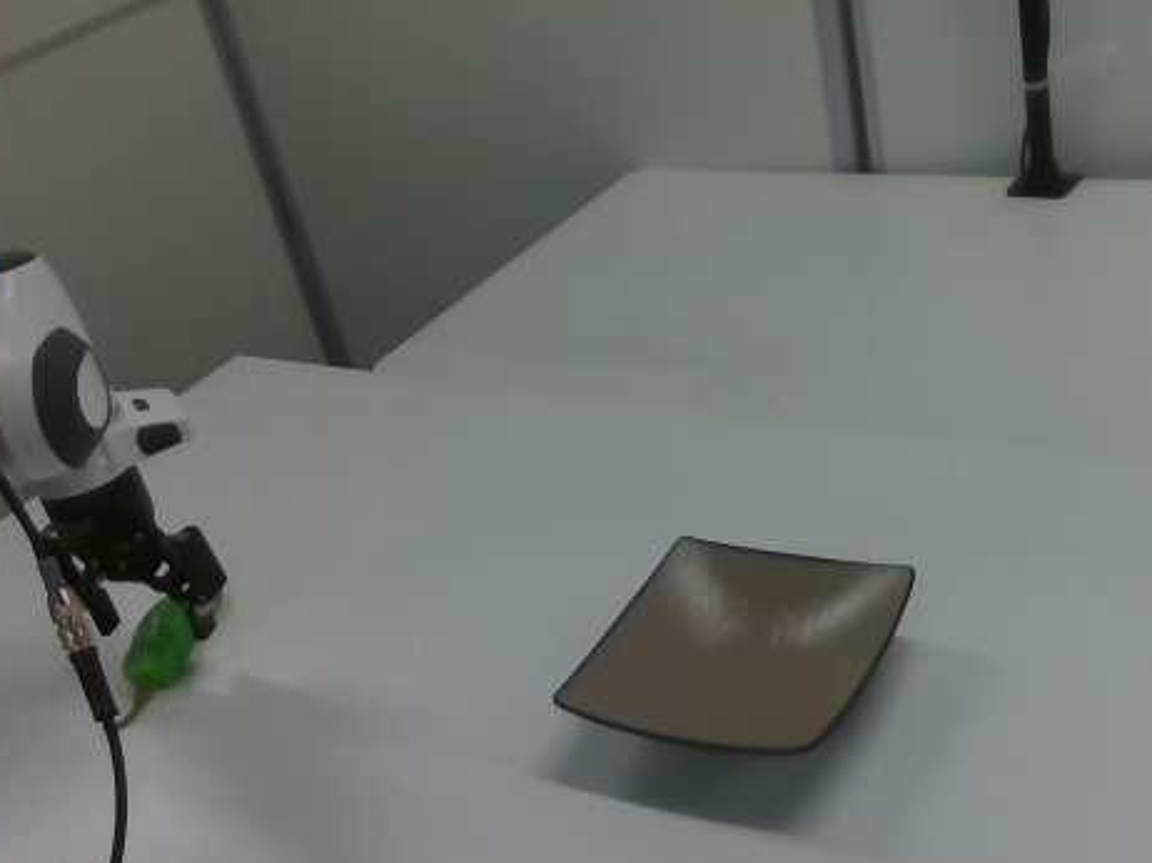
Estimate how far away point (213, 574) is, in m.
1.24
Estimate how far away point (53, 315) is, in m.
1.08
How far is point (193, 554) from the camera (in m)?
1.21
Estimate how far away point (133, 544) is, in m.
1.21
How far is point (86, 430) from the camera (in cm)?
104.4
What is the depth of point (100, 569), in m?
1.23
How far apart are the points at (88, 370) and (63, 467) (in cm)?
7.2
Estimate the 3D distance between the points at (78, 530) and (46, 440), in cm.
17.2
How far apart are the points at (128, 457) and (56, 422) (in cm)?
14.2
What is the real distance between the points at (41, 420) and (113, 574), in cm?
25.2
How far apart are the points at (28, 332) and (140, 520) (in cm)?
20.3
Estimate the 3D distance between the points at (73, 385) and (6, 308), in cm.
7.7
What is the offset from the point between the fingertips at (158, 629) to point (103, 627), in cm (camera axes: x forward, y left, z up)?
-0.2, 4.5, 0.2
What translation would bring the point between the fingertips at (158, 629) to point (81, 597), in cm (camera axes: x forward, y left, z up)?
-2.3, 5.6, 2.9
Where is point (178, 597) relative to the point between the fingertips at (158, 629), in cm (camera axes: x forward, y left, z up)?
-4.9, -3.5, 3.1
